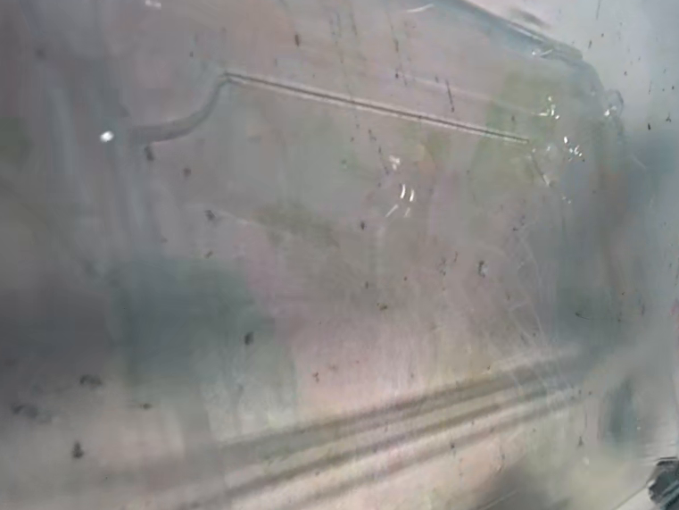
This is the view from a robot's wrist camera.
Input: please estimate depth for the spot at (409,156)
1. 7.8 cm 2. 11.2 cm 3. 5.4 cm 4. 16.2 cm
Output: 4.
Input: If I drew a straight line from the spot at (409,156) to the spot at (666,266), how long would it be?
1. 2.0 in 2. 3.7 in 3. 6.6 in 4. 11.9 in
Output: 3.
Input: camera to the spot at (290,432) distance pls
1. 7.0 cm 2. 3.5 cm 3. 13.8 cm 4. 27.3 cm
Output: 3.
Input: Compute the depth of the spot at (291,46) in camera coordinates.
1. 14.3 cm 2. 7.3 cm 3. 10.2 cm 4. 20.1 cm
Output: 1.
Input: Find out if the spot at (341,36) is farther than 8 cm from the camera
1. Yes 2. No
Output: 1.
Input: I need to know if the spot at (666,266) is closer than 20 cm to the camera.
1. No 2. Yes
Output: 1.
